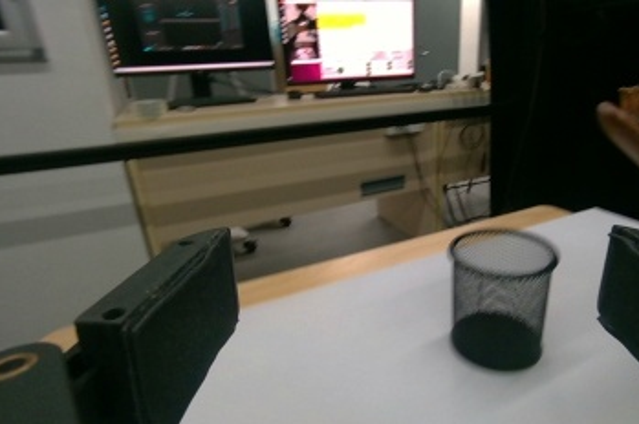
**Can you estimate how wide the cup at x=504, y=260 actually is? Tell me briefly.**
roughly 7.3 centimetres

**Longest visible extent of the cup at x=504, y=260? Tell me briefly.**
12.2 centimetres or so.

**i need the depth for the cup at x=504, y=260
Tell me briefly.**
Roughly 36.8 centimetres from the viewpoint.

